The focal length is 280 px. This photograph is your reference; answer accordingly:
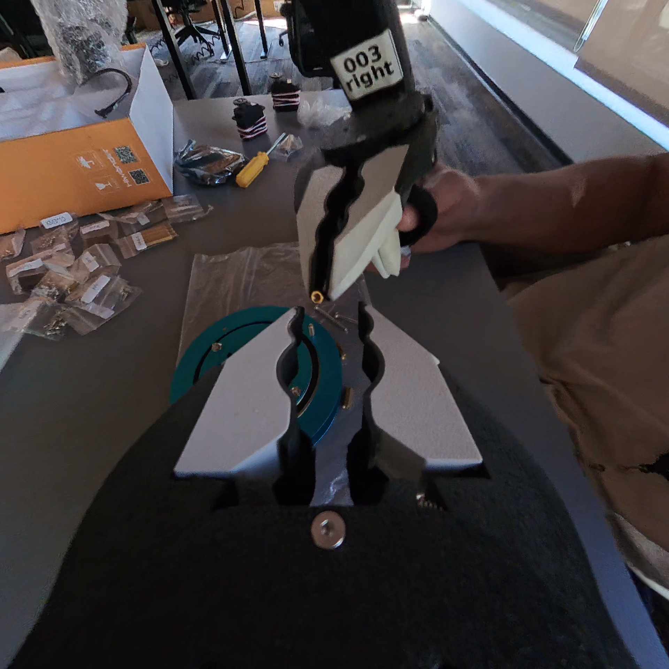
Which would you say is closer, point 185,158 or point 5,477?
point 5,477

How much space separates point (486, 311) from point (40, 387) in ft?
1.244

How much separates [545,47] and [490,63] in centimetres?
69.6

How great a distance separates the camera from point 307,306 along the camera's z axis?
0.262 meters

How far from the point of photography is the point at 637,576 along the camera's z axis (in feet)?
0.780

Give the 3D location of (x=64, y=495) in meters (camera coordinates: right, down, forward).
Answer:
(-0.177, 0.106, 0.184)

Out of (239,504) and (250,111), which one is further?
(250,111)

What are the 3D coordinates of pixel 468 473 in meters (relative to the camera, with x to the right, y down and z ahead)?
(0.030, 0.031, 0.063)

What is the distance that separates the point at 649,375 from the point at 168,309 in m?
0.427

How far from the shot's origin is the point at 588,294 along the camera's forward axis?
280mm

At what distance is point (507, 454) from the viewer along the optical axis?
0.067m

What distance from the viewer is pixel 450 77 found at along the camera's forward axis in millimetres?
2582

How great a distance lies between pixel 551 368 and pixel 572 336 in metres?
0.039

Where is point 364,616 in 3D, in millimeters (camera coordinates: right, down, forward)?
(4, 41, 40)

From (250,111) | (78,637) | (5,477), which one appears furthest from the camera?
(250,111)

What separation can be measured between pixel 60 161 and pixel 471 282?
446 mm

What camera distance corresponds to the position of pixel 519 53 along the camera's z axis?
2039 millimetres

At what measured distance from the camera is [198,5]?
10.300 ft

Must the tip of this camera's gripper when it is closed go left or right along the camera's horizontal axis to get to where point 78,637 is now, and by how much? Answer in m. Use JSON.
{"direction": "left", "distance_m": 0.036}

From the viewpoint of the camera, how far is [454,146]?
1.908 metres

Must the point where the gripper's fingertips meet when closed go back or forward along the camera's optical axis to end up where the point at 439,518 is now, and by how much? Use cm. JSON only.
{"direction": "back", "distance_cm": 10.1}

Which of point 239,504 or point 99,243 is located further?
point 99,243

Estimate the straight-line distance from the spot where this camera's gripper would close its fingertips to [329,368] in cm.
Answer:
6.0

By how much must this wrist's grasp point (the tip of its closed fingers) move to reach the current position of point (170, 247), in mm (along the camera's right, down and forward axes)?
(-183, -82, 161)

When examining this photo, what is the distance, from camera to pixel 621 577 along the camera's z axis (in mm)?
153

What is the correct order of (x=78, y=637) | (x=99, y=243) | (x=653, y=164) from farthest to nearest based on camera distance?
1. (x=99, y=243)
2. (x=653, y=164)
3. (x=78, y=637)

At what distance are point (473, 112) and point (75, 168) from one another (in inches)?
109.36
